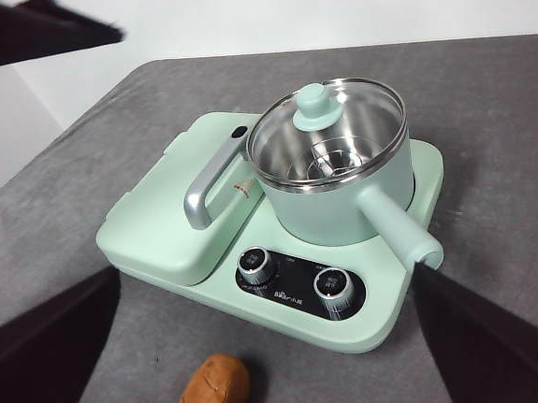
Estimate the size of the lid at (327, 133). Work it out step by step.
True size: about 14.8 cm
Edges: (252, 162), (402, 105)
Size in pixels = sqrt((402 - 252)^2 + (162 - 105)^2) = 160 px
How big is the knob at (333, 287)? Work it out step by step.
True size: about 3.8 cm
Edges: (324, 269), (344, 309)
Size in pixels = sqrt((344 - 324)^2 + (309 - 269)^2) = 45 px
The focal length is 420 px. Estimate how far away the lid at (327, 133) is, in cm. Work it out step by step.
Distance from the camera = focal length * true size / size in pixels = 420 * 14.8 / 160 = 38.9 cm
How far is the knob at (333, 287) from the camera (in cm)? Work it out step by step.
Distance from the camera = focal length * true size / size in pixels = 420 * 3.8 / 45 = 35.5 cm
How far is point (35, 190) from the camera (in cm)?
79.4
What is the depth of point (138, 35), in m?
1.037
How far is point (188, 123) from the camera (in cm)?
79.1
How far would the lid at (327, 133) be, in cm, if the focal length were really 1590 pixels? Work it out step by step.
Distance from the camera = focal length * true size / size in pixels = 1590 * 14.8 / 160 = 147.1 cm
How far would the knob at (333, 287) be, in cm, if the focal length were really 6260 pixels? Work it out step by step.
Distance from the camera = focal length * true size / size in pixels = 6260 * 3.8 / 45 = 528.6 cm
